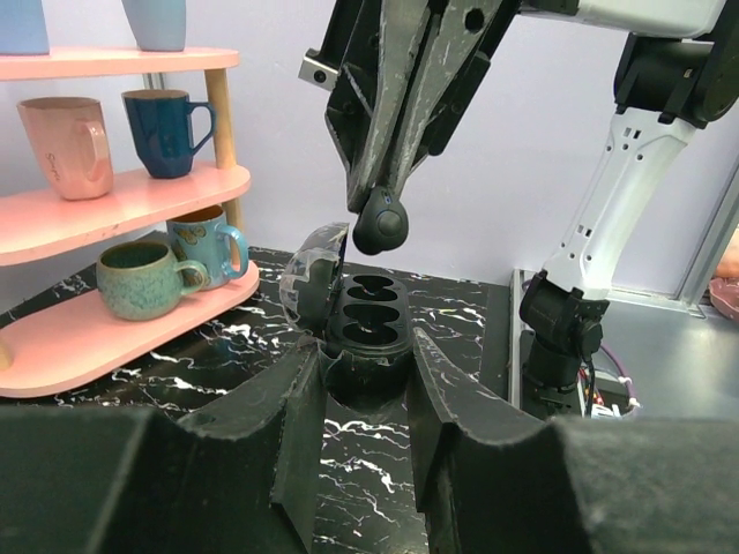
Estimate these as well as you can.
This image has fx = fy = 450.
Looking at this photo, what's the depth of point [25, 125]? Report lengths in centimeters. 50.2 cm.
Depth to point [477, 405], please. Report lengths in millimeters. 84 mm.
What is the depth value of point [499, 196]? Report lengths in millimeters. 812 mm.
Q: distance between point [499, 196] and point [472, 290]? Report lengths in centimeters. 17.7 cm.
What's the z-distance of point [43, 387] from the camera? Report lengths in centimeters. 51.0 cm.
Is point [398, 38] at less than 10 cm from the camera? No.
